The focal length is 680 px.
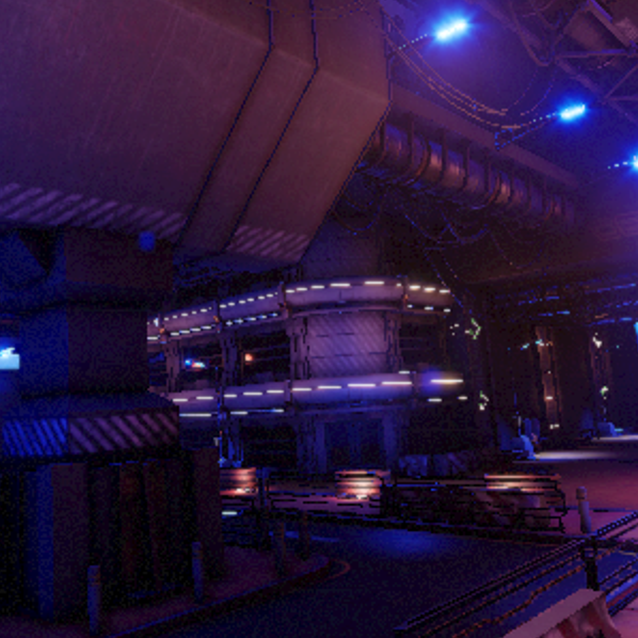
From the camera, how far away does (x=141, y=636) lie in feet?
37.1

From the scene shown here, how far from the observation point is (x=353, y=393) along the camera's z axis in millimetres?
31466

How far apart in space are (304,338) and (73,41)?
22762mm

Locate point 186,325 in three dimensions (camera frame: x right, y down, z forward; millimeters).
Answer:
(-7541, 312, 37869)

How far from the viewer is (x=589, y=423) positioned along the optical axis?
161 ft

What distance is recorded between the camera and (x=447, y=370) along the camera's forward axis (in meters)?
36.9

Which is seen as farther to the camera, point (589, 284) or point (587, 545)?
point (589, 284)

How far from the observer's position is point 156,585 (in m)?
13.1

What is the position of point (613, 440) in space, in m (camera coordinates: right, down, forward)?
(18.43, 7.62, 45.03)

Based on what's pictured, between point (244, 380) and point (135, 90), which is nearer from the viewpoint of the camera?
point (135, 90)

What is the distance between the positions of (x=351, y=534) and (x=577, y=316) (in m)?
24.1

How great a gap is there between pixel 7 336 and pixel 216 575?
32.7 m

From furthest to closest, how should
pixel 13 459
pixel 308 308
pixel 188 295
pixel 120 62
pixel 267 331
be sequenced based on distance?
pixel 188 295
pixel 267 331
pixel 308 308
pixel 13 459
pixel 120 62

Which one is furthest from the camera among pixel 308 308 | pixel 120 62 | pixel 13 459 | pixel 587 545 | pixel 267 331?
pixel 267 331

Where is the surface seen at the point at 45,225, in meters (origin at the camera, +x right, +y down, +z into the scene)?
(-5.53, -1.90, 13.32)

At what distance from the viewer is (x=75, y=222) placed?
13.7 meters

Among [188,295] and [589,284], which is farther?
[188,295]

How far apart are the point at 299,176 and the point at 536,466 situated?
20.7 meters

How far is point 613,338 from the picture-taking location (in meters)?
56.4

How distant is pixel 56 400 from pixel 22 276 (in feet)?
9.37

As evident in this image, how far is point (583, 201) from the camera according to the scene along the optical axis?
108 feet

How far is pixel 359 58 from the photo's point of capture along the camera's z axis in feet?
53.9

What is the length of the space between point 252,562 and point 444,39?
30.7 metres
